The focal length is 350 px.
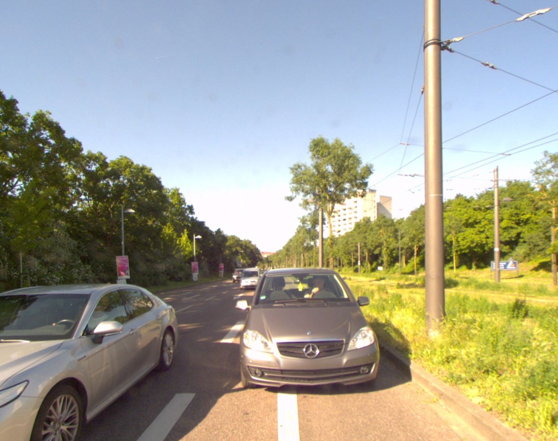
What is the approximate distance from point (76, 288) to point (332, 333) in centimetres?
2204

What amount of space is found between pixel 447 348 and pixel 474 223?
52767mm

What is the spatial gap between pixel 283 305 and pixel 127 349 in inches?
108

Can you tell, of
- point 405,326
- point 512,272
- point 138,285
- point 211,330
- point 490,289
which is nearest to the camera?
point 405,326

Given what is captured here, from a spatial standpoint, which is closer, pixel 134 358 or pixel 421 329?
pixel 134 358

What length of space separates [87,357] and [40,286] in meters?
19.8

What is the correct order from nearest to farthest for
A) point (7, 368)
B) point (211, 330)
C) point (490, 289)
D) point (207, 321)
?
point (7, 368), point (211, 330), point (207, 321), point (490, 289)

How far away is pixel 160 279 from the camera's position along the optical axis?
3534 cm

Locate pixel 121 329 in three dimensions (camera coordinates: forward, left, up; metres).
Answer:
(4.16, 1.96, -1.35)

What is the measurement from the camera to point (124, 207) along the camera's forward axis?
28821 millimetres

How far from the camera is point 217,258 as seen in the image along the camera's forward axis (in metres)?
75.0

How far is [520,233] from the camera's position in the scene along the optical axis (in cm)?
4939

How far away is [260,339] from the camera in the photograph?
13.8ft

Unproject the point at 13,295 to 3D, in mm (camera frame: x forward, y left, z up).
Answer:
(17860, 14083, -3972)

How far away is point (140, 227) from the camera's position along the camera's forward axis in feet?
116

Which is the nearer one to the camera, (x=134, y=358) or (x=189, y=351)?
(x=134, y=358)

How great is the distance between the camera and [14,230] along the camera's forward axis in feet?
68.9

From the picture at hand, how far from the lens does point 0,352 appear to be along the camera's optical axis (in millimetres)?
3186

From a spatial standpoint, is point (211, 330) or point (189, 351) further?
point (211, 330)

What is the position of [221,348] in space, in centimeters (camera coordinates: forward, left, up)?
(737, 128, -280)

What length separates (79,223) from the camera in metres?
27.8

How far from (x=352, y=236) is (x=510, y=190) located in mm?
25655

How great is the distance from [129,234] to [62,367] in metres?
28.2
